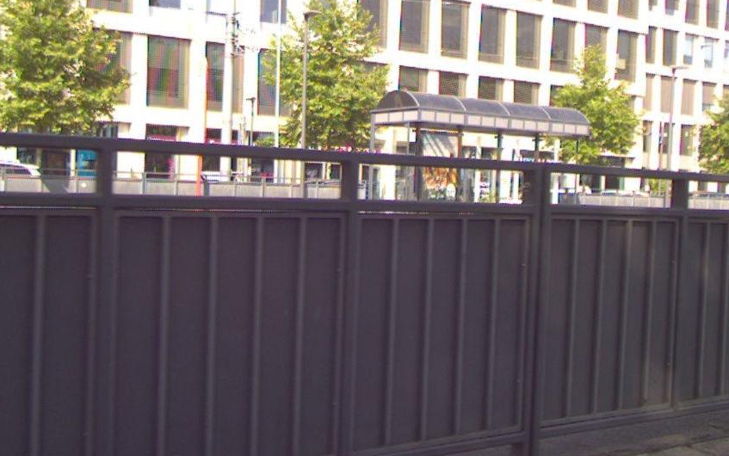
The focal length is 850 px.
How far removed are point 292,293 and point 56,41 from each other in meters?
25.8

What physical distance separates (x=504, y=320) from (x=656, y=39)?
75058 mm

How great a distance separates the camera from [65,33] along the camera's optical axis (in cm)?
2530

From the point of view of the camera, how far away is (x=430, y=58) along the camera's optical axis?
4478cm

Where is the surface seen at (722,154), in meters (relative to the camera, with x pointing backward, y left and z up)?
(-48.13, -19.42, 3.86)

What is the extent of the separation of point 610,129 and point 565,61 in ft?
14.8

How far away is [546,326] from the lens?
9.25ft

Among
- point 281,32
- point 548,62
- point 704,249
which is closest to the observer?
point 704,249

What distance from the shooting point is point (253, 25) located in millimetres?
31748

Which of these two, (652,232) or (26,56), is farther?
(26,56)

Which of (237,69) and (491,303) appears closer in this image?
(491,303)

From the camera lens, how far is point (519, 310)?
275 centimetres

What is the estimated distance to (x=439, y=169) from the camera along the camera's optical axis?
71.9 feet

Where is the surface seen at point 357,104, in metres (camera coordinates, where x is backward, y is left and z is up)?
(-32.11, 0.31, 4.49)

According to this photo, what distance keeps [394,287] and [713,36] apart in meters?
82.0

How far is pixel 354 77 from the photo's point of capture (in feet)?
106

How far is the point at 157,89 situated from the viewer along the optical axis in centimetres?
3647

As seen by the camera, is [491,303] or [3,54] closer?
[491,303]

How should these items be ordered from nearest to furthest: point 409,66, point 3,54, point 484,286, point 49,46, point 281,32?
point 484,286 → point 49,46 → point 3,54 → point 281,32 → point 409,66

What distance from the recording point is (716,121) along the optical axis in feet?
159

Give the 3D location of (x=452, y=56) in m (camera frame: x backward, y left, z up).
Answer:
(-45.63, -4.62, 8.79)

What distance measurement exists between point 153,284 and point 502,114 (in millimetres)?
19315

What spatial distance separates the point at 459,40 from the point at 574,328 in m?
44.7
